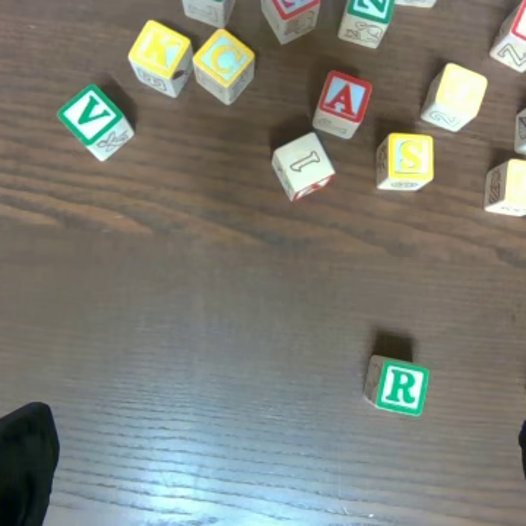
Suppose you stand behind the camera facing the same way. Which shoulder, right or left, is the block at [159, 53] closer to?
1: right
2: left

2: left

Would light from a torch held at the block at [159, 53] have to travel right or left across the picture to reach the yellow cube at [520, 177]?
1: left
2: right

2: right

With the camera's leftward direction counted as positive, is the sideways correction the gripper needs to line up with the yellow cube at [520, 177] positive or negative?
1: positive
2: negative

2: negative

